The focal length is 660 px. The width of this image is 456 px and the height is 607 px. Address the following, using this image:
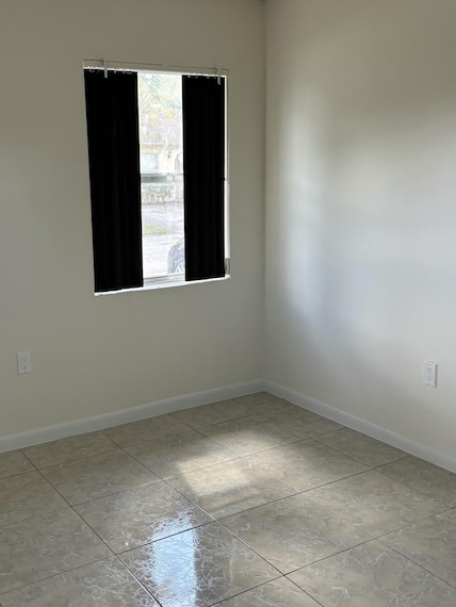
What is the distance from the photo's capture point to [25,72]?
10.7ft

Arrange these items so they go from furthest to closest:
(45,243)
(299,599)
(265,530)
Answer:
(45,243), (265,530), (299,599)

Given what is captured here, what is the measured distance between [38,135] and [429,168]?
77.3 inches

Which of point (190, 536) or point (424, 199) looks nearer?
point (190, 536)

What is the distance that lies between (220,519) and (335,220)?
1.78m

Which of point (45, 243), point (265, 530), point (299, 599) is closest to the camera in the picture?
point (299, 599)

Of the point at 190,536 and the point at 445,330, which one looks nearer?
the point at 190,536

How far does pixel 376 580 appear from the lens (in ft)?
7.98

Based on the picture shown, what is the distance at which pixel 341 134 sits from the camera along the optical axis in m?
3.62

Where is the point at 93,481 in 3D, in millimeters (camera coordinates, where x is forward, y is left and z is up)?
(3156, 648, -856)

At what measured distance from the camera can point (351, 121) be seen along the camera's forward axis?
11.7 ft

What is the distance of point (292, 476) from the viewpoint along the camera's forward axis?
323cm

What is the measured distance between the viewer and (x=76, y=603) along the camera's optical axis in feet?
7.48

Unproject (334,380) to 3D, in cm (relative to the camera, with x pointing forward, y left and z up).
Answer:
(392, -62, -45)

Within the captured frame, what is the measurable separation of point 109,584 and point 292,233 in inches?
93.2

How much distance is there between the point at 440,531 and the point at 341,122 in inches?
83.2

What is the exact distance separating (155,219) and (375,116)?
1363mm

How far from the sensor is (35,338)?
3501 millimetres

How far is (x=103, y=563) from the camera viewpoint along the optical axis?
8.23 ft

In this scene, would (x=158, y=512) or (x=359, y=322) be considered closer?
(x=158, y=512)

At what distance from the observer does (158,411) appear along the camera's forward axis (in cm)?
399

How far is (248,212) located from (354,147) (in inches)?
34.6

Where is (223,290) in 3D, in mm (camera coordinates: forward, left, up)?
(4161, 32, 86)
